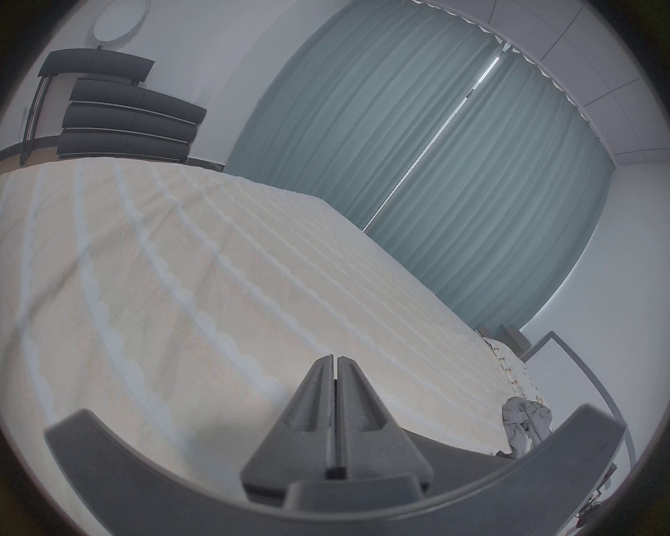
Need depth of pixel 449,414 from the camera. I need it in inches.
The depth is 8.9 in.
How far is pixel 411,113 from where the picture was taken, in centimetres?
I'd say 113.4 cm.
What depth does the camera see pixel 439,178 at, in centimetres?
About 119.5 cm.
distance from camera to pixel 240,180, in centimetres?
Somewhere near 48.7 cm.
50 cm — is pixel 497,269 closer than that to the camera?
no
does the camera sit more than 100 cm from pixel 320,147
yes
